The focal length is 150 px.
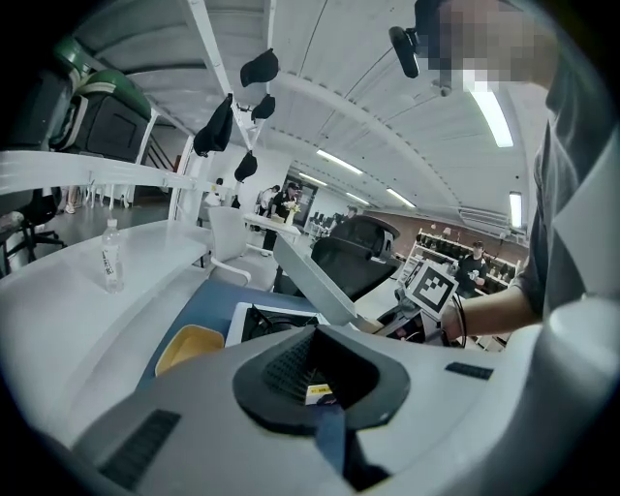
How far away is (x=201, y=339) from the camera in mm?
289

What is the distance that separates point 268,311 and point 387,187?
4.973 m

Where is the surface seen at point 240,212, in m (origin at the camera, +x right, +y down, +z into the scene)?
(-0.640, -0.334, 1.229)

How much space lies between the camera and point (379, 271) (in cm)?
71.7

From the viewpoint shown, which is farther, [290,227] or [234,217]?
[290,227]

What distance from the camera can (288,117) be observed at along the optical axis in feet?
8.164

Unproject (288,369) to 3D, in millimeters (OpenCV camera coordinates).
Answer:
(-13, 67, 68)

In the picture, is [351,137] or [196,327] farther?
[351,137]

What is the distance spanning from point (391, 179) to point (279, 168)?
131.89 inches

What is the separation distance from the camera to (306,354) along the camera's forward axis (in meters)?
0.087

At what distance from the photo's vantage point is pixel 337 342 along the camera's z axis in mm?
78

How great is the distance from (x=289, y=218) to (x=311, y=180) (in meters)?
2.843

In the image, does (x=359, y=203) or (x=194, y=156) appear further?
(x=359, y=203)

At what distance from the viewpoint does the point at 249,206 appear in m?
4.287

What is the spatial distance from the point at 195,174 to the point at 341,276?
1.611m

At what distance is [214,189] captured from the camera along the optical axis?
726mm

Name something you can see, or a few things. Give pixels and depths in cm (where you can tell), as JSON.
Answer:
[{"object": "stove", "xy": [267, 319], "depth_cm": 34.9}, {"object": "water bottle", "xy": [112, 257]}]

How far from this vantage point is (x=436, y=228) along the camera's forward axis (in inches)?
137.89
